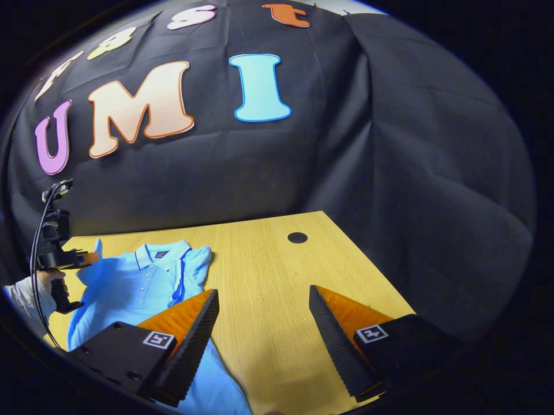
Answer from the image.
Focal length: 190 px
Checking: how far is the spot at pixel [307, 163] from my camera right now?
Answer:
59.0 centimeters.
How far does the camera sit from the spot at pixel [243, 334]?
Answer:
23.3 centimeters.
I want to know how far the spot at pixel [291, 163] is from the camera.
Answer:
57.2 centimeters.
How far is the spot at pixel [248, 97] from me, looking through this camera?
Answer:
44.7 centimeters.
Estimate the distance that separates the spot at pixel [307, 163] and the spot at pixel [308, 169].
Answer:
2.5 centimeters.
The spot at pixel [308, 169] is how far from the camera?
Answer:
60.1 centimeters.
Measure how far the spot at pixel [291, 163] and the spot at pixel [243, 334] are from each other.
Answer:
53.0 centimeters.
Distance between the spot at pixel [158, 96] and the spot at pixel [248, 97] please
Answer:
27.1 centimeters.
